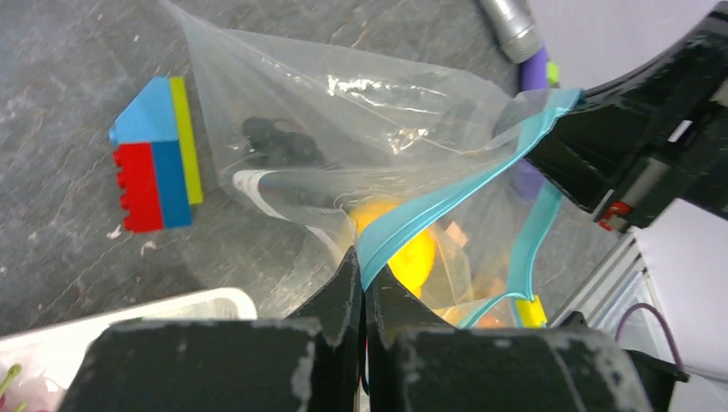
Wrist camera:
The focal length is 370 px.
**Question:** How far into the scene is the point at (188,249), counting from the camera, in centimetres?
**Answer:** 29.8 cm

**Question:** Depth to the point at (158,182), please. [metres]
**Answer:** 0.264 m

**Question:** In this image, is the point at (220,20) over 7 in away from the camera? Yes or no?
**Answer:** Yes

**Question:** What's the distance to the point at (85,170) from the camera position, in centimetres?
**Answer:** 26.9 cm

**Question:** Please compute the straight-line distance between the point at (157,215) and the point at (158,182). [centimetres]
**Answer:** 2.4 cm

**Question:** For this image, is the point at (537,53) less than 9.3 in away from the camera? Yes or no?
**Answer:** No

